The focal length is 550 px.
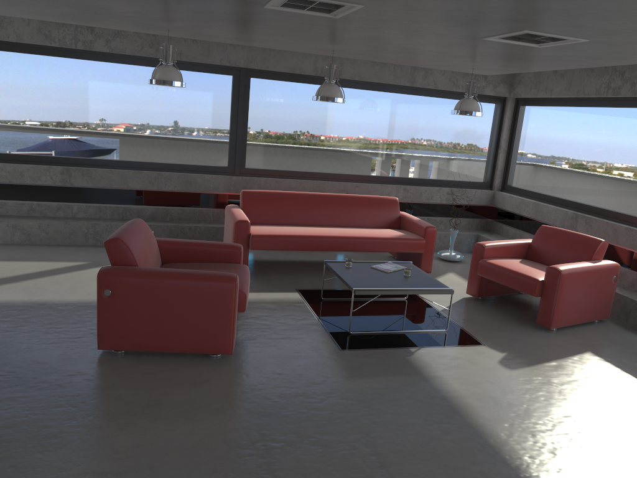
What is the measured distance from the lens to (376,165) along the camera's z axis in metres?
8.53

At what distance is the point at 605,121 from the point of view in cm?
707

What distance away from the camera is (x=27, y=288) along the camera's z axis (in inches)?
215

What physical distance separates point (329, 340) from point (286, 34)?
9.53 feet

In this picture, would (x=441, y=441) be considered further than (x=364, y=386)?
No

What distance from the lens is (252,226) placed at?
22.6 ft

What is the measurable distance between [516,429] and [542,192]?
17.4ft

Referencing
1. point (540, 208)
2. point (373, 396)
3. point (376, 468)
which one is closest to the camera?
point (376, 468)

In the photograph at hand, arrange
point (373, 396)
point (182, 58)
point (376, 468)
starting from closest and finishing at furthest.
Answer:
1. point (376, 468)
2. point (373, 396)
3. point (182, 58)

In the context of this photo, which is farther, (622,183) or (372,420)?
(622,183)

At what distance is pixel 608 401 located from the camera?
420 centimetres

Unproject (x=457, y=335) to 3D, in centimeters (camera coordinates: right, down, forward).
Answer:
(133, 92, 526)

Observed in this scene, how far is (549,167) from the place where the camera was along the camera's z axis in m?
8.06

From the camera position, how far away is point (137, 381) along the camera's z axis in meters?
3.85

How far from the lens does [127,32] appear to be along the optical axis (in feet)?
23.1

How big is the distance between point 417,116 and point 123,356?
597 centimetres

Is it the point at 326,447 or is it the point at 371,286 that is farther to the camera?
the point at 371,286

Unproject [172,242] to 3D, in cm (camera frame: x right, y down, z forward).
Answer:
(-135, 3, 507)

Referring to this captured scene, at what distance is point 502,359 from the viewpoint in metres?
4.79

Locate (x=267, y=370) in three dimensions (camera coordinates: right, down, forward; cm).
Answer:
(-39, 100, 419)

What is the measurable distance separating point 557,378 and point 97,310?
3.67 meters

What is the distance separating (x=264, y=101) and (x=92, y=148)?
7.90ft

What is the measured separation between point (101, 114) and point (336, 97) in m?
3.28
